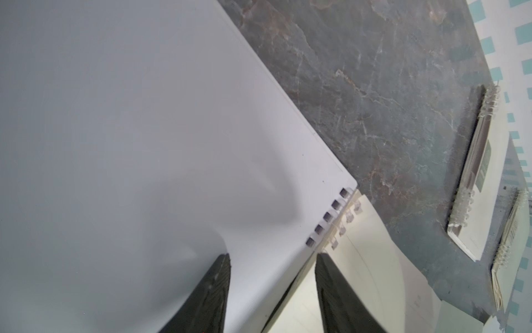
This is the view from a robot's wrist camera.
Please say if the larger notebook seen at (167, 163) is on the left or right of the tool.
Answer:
Left.
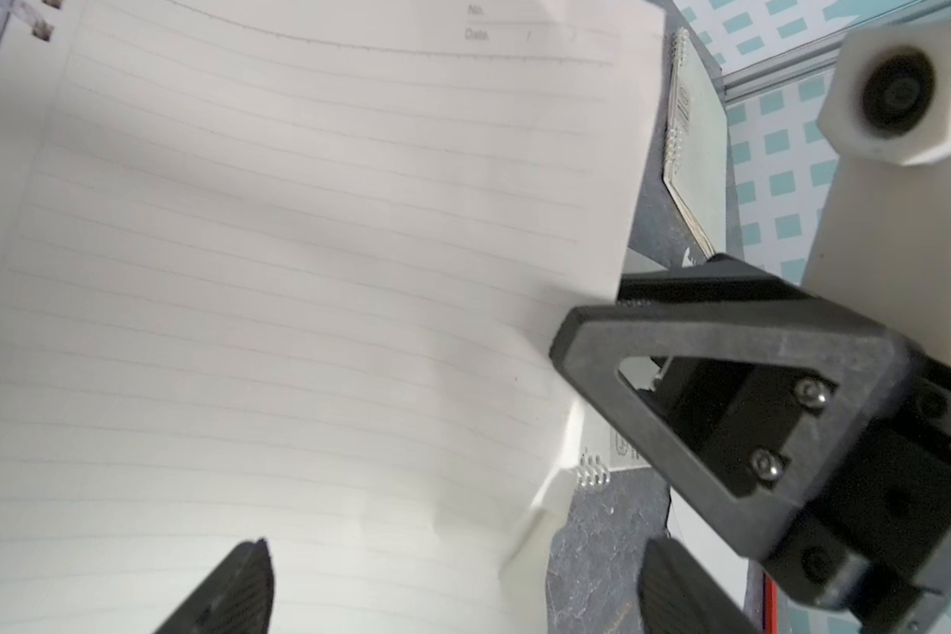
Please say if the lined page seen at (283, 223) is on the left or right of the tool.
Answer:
Left.
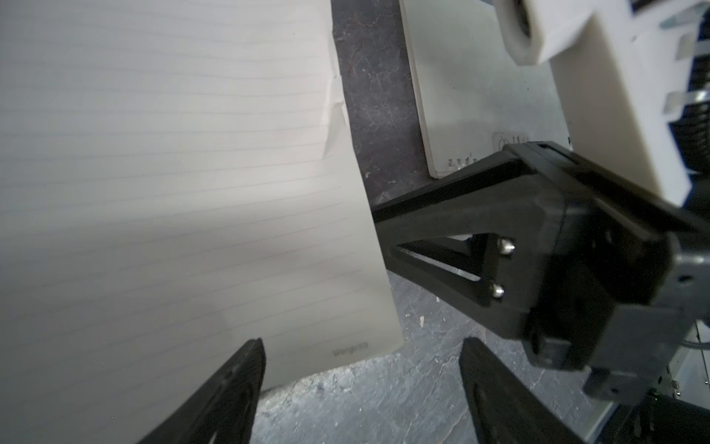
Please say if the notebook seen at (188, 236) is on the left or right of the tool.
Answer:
Left.
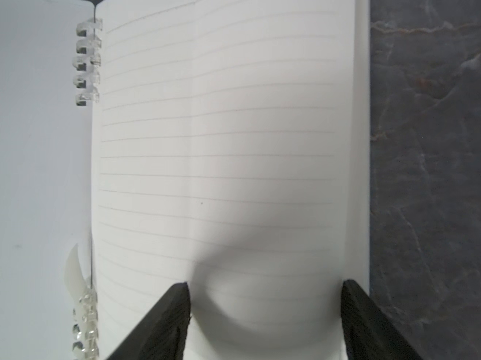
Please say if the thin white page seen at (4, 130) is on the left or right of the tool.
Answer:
Left.
